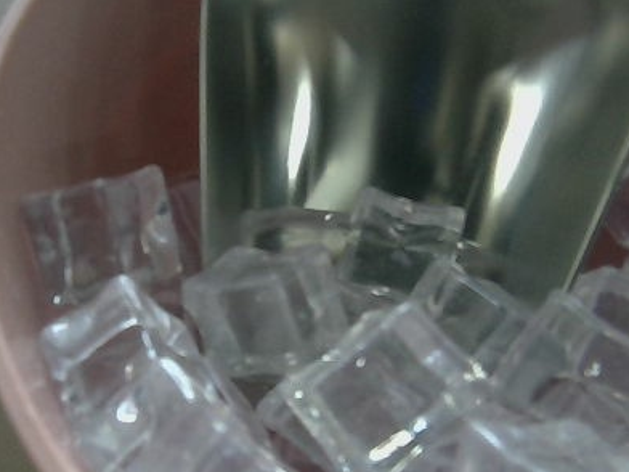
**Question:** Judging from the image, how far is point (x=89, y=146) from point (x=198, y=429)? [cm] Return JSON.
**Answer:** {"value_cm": 8.7}

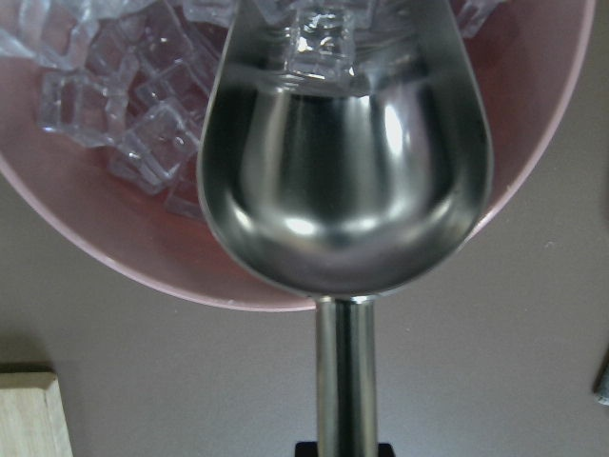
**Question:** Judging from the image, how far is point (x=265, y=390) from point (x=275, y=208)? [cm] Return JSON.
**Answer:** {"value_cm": 17.3}

